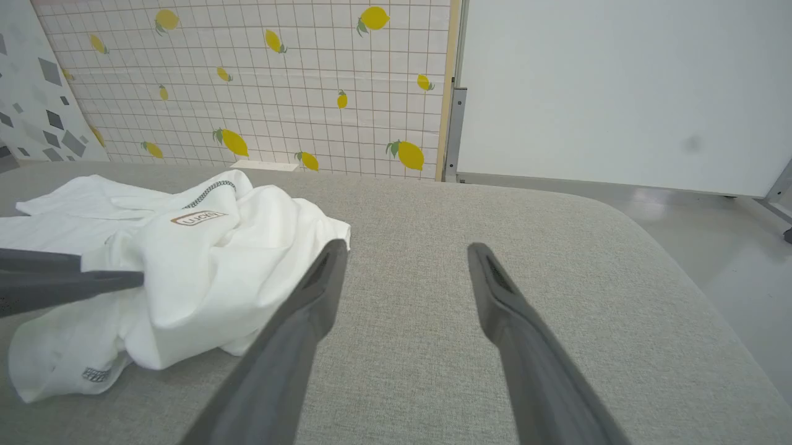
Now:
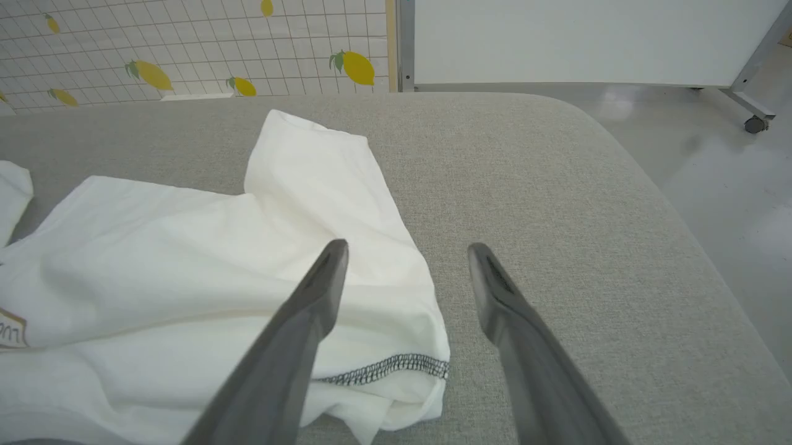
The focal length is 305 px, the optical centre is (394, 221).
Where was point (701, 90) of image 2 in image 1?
[735, 199]
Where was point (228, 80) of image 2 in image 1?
[296, 154]
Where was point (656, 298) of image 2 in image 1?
[711, 396]
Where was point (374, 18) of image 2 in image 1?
[430, 118]
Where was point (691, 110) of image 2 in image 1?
[726, 217]
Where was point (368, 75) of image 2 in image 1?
[418, 161]
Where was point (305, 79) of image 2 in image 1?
[363, 159]
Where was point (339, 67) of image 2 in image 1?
[394, 152]
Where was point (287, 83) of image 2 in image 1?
[346, 161]
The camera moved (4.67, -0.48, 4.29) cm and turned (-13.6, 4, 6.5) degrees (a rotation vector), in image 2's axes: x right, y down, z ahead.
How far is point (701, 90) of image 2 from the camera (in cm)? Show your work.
Match in image 1: (735, 199)
Lens distortion: too large to triangulate
Depth by eye ≈ 102.5 cm
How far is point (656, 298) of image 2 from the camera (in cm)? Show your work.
Match in image 1: (711, 396)
Lens distortion: too large to triangulate
Depth by eye ≈ 19.7 cm
